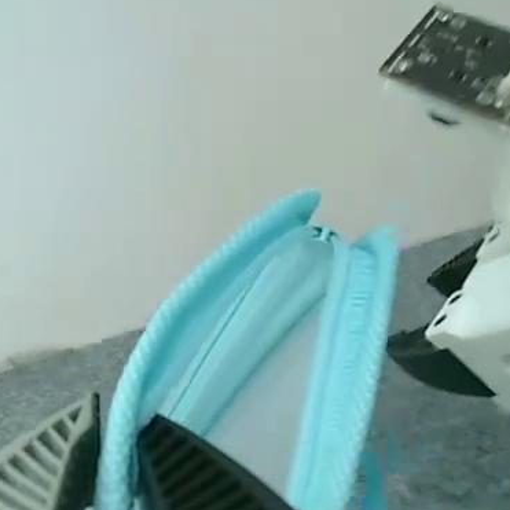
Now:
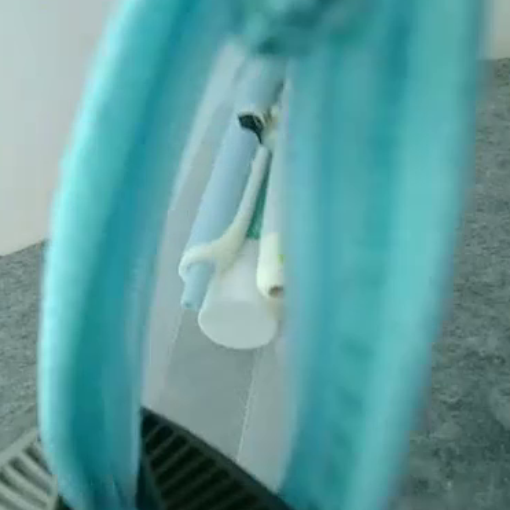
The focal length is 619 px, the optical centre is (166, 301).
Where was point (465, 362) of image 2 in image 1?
out of view
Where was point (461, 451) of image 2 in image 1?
out of view
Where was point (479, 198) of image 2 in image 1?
out of view
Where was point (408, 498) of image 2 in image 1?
out of view
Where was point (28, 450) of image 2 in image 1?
on the gripper
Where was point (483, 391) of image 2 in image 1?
out of view
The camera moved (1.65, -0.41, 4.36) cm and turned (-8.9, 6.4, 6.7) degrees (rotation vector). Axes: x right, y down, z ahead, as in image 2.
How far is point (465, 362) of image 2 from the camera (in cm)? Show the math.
Same point in image 1: out of view, so can't triangulate
Depth: about 31.1 cm
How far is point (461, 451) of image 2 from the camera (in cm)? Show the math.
Same point in image 1: out of view, so can't triangulate
Depth: about 27.3 cm
